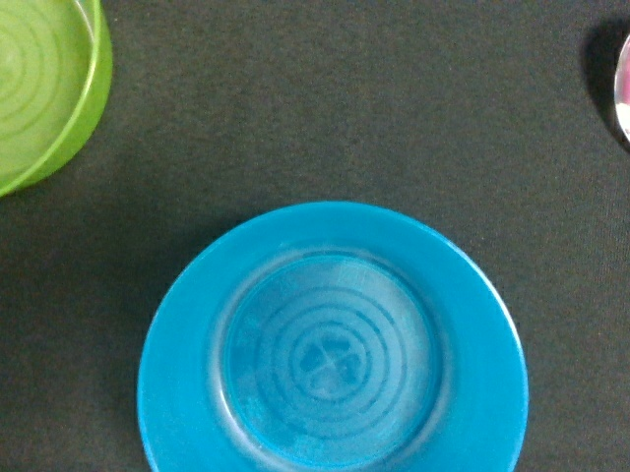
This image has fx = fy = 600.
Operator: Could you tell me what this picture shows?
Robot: It's a view from above of a blue round dish on a dark surface, with a green container and a pinkish item partly visible at the edges.
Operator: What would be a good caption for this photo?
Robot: Colourful round dishes on a dark surface
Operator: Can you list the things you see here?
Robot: A blue round dish, part of a lime green round container, and the edge of a pinkish object on a dark surface.
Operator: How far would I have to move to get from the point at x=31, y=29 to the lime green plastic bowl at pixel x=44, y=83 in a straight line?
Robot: 0.8 in
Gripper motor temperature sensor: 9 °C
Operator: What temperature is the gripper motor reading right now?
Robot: 9 °C
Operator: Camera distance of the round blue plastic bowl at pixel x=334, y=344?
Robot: 9.1 in
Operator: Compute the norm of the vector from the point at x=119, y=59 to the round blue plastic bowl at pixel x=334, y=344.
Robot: 5.4 in
